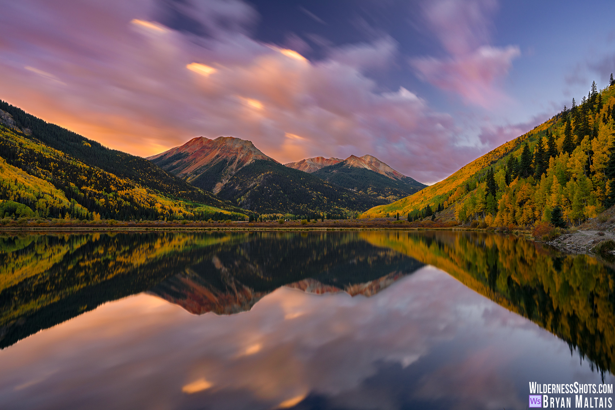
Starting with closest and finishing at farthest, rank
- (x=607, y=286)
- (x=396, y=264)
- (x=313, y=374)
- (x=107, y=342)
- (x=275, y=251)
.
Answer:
1. (x=313, y=374)
2. (x=107, y=342)
3. (x=607, y=286)
4. (x=396, y=264)
5. (x=275, y=251)

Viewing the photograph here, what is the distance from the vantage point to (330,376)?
9.51 metres

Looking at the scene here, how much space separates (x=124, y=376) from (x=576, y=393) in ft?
45.9

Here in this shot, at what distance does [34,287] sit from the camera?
22.8 meters

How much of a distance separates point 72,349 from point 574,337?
20866 millimetres

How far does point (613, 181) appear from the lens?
189 feet

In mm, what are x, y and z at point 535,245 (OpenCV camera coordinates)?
(40902, 7212, 52969)

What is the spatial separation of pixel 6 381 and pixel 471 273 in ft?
107

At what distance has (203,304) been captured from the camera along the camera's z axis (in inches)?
770

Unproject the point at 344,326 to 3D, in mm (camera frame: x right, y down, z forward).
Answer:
(1874, 6205, 15055)

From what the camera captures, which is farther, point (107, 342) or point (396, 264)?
point (396, 264)

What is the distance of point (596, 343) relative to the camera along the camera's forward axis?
1175cm

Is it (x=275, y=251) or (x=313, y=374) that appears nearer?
(x=313, y=374)

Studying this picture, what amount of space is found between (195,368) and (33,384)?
4655mm

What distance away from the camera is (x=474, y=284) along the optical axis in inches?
986

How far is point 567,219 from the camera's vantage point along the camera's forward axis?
2879 inches

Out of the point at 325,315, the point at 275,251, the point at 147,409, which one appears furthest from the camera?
the point at 275,251

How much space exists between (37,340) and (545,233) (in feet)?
250

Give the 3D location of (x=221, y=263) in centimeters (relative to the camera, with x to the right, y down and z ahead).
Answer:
(-1082, 730, 3697)

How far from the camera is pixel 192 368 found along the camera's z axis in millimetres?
10148

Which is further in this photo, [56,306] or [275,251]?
[275,251]

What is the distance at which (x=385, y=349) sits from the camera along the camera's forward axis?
468 inches

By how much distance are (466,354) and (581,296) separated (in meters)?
13.0
